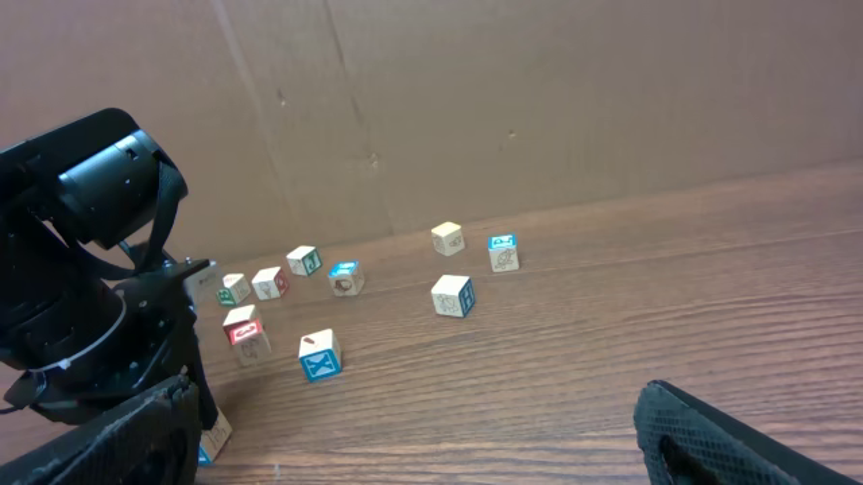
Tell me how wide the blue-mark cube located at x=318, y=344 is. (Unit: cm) 3.7
